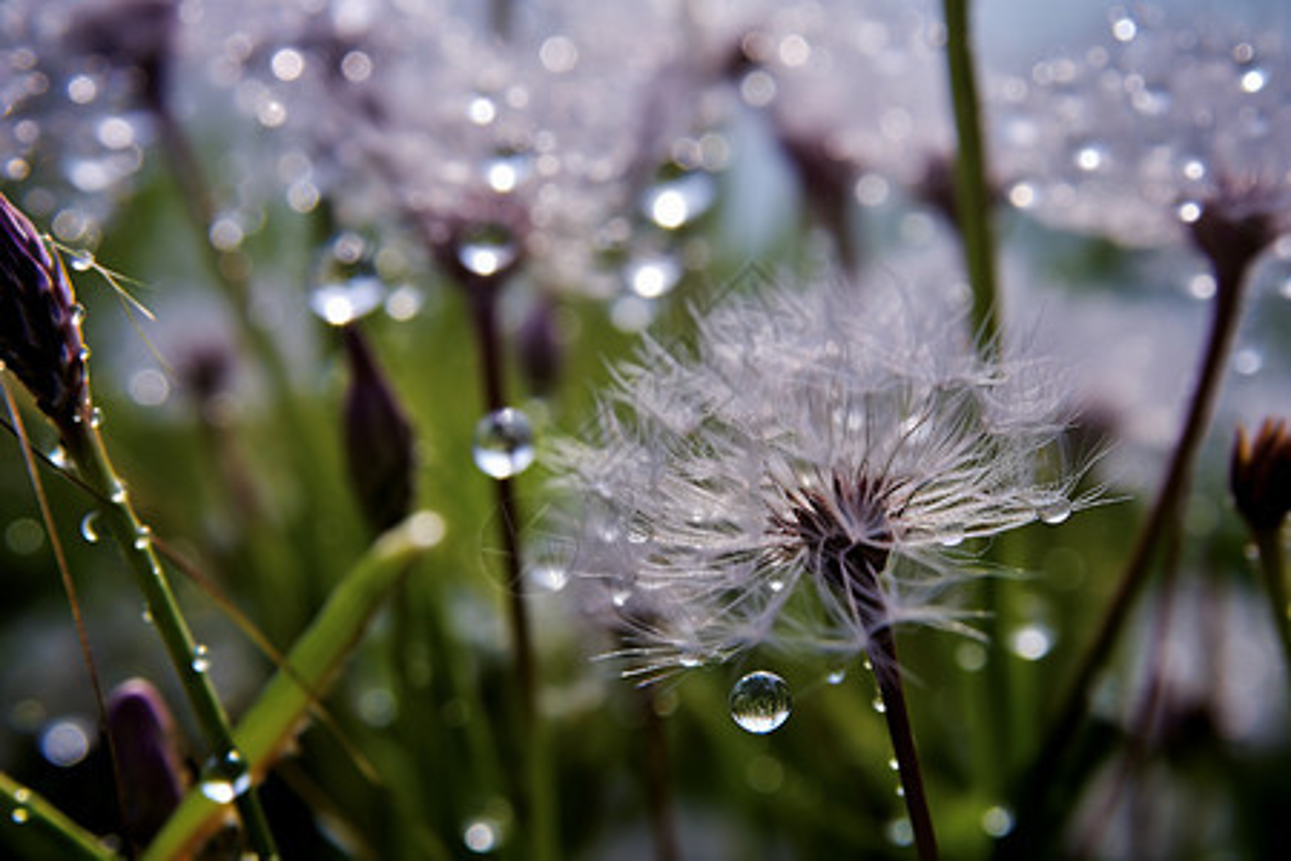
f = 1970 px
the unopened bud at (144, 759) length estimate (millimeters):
14
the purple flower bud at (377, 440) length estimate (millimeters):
20
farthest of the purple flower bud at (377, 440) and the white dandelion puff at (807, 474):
purple flower bud
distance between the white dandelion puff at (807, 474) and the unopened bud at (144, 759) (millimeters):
61
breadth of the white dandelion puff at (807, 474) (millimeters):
42
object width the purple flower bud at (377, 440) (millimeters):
7
